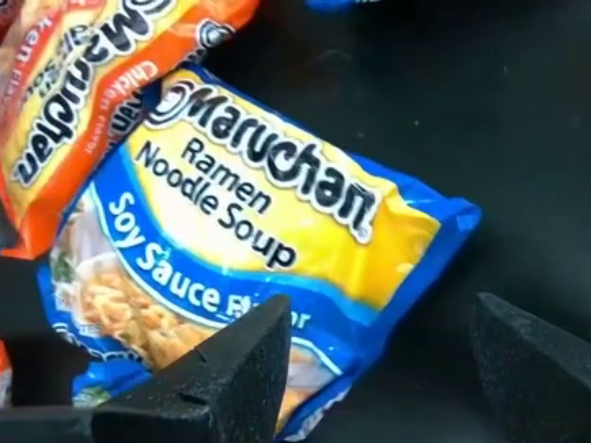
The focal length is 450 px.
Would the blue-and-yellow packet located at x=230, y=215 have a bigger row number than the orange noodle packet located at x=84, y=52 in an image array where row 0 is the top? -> yes
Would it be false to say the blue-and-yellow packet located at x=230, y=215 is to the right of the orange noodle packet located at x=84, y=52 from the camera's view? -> no
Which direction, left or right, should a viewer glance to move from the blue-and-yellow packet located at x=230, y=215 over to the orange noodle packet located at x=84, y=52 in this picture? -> left
